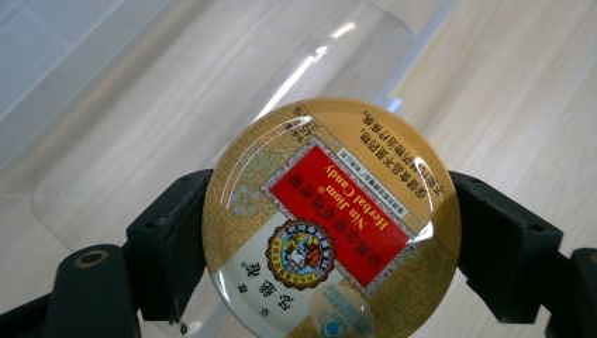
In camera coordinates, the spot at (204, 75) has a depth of 0.252 m.
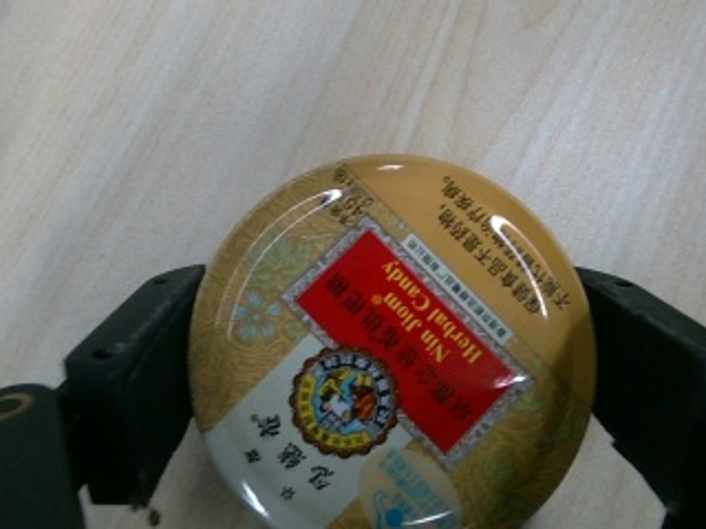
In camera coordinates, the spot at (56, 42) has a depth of 0.111 m.
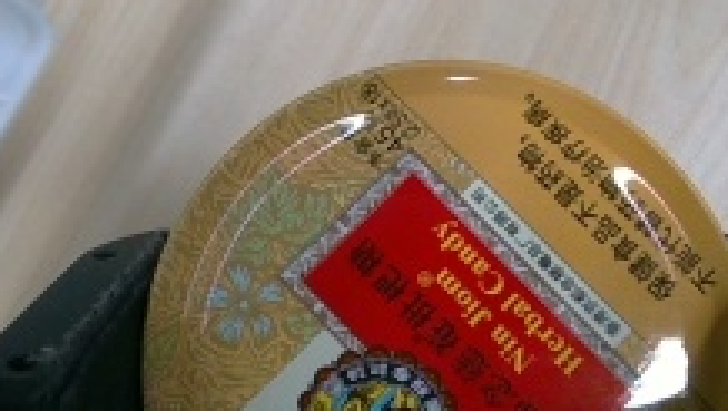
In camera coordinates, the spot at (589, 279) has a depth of 0.079 m.
